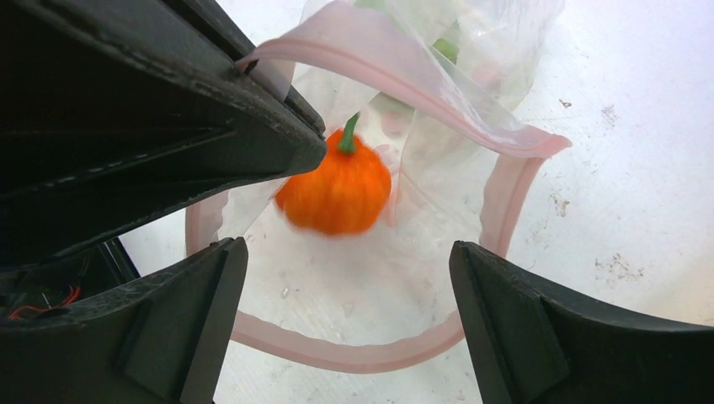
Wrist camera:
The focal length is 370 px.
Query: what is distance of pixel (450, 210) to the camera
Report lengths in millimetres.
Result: About 329 mm.
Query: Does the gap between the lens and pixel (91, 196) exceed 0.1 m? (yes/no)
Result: No.
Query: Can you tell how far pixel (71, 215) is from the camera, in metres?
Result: About 0.077 m.
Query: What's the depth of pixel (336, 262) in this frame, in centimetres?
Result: About 33.2 cm.
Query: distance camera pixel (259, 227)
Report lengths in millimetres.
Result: About 346 mm.
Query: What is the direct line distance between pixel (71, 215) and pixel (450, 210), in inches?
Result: About 11.5 in.
